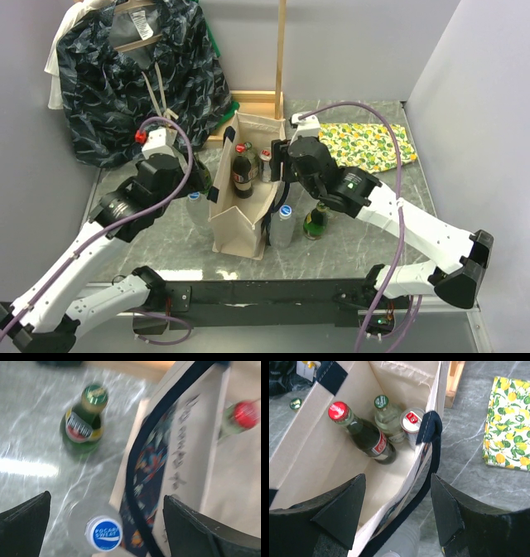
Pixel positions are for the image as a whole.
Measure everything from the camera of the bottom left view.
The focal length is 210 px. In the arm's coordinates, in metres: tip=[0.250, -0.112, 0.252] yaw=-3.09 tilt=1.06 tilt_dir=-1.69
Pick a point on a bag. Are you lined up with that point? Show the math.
Bag: pixel (195, 456)
Going straight down, the gripper lands at: (71, 502)
Error right in the image ≈ 0.094 m
Error up in the image ≈ 0.043 m
Image right, in the arm's axes = (cos(yaw), sin(yaw)) = (cos(-3.09), sin(-3.09)) = (-0.999, -0.052)
Image up, in the arm's axes = (-sin(yaw), cos(yaw)) = (0.052, -0.999)
Move = error right × image right + error up × image up = 0.094 × (-0.999, -0.052) + 0.043 × (0.052, -0.999) = (-0.092, -0.048) m
New position = tip + move = (0.250, -0.112) + (-0.092, -0.048) = (0.158, -0.160) m
Distance to move = √((-0.092)² + (-0.048)²) = 0.104 m
Lined up (within 0.02 m)? 0.104 ≥ 0.02, so no
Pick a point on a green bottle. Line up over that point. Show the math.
Green bottle: pixel (84, 421)
Going straight down, the gripper lands at: (71, 502)
Error right in the image ≈ -0.004 m
Error up in the image ≈ 0.096 m
Image right, in the arm's axes = (cos(yaw), sin(yaw)) = (cos(-3.09), sin(-3.09)) = (-0.999, -0.052)
Image up, in the arm's axes = (-sin(yaw), cos(yaw)) = (0.052, -0.999)
Move = error right × image right + error up × image up = -0.004 × (-0.999, -0.052) + 0.096 × (0.052, -0.999) = (0.009, -0.096) m
New position = tip + move = (0.250, -0.112) + (0.009, -0.096) = (0.259, -0.208) m
Distance to move = √(0.009² + (-0.096)²) = 0.096 m
Lined up to begin with (within 0.02 m)? 0.096 ≥ 0.02, so no
